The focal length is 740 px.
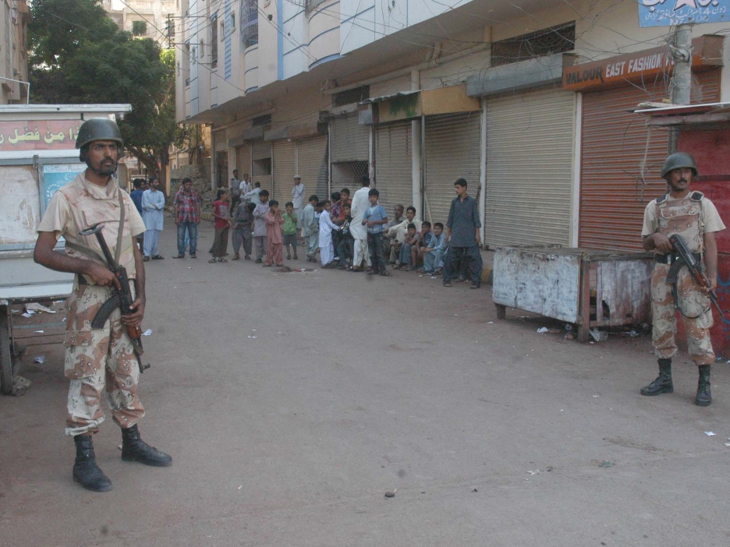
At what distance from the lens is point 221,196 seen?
52.6ft

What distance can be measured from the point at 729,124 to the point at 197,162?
35.4 m

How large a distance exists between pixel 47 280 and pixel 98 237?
2026 millimetres

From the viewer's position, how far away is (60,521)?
11.8 ft

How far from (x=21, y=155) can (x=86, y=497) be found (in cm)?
313

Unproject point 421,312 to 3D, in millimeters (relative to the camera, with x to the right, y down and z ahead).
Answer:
(734, 500, 9632)

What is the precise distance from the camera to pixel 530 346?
301 inches

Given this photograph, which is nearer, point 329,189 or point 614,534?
point 614,534

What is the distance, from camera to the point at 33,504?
3784 millimetres

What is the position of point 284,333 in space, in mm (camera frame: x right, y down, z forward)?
(-889, 666, 8209)

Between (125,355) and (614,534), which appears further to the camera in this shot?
(125,355)

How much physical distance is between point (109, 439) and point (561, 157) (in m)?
9.15

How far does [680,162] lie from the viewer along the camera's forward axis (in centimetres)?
553

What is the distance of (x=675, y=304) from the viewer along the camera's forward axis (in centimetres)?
561

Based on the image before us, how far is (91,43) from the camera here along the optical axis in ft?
86.9

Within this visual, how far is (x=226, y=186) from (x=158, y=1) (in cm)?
4153

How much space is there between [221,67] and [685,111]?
23.1m

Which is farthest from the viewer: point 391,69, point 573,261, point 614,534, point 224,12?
point 224,12

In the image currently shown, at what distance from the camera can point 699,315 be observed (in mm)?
5490

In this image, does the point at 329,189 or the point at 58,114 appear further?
the point at 329,189

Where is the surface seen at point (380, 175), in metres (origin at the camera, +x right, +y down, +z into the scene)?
(0.38, -2.41, 18.32)

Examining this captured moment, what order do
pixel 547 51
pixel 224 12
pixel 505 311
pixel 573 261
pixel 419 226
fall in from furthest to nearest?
pixel 224 12
pixel 419 226
pixel 547 51
pixel 505 311
pixel 573 261

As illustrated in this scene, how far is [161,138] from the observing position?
32461mm
